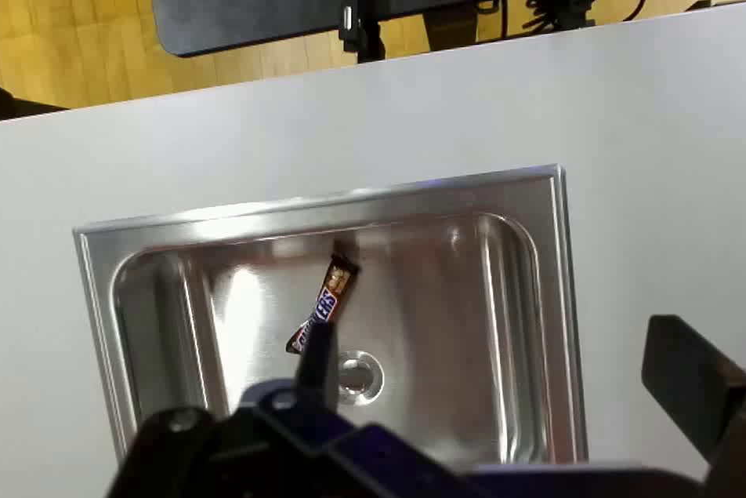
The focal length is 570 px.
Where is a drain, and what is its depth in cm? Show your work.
Location: (359, 377)
Edges: (360, 350), (360, 405)
Apparent span = 405 - 350 = 55 px
Real span ≈ 6.6 cm
Distance = focal length * real span / apparent span = 570 * 6.6 / 55 = 68.4 cm
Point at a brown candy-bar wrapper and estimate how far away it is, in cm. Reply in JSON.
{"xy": [342, 271], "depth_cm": 65.5}
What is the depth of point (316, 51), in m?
1.488
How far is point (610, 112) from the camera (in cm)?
54.6
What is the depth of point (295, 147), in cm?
58.5
